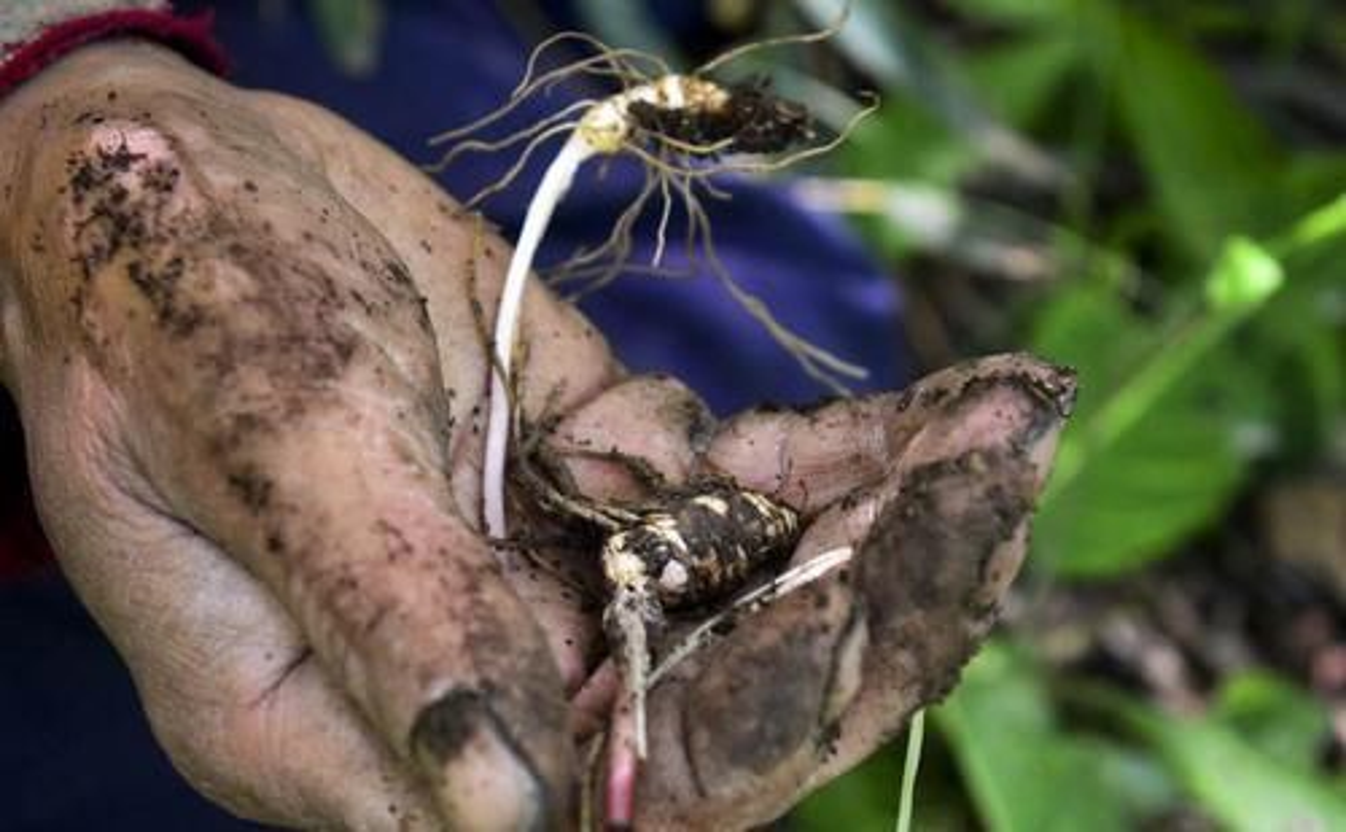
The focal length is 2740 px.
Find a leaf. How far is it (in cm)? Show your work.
Location: (1150, 421)
Opposite edges: (1080, 574), (1234, 240)
Size in pixels = sqrt((1234 - 1080)**2 + (574 - 240)**2) = 368 px
True size ~ 7.1 cm
Depth = focal length * true size / size in pixels = 2740 * 7.1 / 368 = 52.9 cm
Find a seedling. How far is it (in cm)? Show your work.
Location: (674, 170)
Opposite edges: (485, 526), (841, 20)
Size in pixels = sqrt((841 - 485)**2 + (526 - 20)**2) = 619 px
True size ~ 9.5 cm
Depth = focal length * true size / size in pixels = 2740 * 9.5 / 619 = 42.1 cm
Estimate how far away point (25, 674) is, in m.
0.424
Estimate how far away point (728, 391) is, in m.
0.506
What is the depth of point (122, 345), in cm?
33.3
